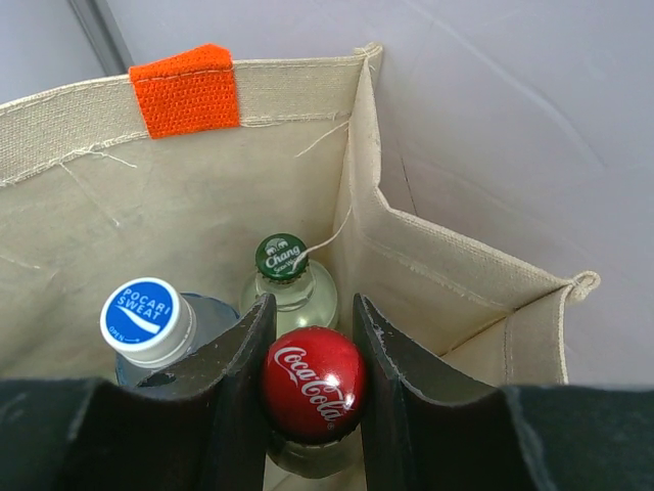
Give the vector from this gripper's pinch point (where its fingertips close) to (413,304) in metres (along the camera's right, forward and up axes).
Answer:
(0.042, 0.030, -0.005)

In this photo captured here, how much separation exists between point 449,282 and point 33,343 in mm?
214

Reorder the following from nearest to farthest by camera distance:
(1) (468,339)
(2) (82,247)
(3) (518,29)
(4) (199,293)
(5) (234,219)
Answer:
(3) (518,29) → (1) (468,339) → (2) (82,247) → (5) (234,219) → (4) (199,293)

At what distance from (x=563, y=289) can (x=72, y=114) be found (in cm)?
18.2

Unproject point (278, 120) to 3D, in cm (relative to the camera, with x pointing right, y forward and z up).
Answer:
(-2.1, 17.6, 5.7)

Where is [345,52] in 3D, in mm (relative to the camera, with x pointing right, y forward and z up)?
(9, 182, 90)

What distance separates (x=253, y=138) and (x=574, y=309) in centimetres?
15.8

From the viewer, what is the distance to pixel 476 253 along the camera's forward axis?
130 mm

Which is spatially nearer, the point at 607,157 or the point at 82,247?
the point at 607,157

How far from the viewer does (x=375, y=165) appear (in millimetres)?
146

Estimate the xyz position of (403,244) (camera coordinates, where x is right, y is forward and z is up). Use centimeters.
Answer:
(2.9, 15.1, 0.1)

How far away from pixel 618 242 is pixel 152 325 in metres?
0.17

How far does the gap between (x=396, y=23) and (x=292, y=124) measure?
59mm

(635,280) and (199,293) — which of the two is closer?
(635,280)

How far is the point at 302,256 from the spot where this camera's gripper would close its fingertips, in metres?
0.06

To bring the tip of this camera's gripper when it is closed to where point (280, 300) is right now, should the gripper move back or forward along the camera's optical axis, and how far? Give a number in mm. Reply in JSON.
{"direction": "forward", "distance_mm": 59}

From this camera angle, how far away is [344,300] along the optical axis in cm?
23.3

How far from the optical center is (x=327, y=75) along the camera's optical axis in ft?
0.54

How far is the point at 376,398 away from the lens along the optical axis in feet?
0.11

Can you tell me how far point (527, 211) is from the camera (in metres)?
0.16

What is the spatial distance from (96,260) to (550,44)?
217 millimetres

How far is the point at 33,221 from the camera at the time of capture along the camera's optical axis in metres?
0.17

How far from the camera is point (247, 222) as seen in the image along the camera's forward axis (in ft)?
0.76

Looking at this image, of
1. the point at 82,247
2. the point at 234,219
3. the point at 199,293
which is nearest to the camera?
the point at 82,247

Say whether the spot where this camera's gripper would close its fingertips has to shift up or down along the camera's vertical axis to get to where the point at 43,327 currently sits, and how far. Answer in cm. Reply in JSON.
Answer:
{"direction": "down", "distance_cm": 2.2}

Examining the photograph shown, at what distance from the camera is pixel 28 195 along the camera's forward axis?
160 millimetres
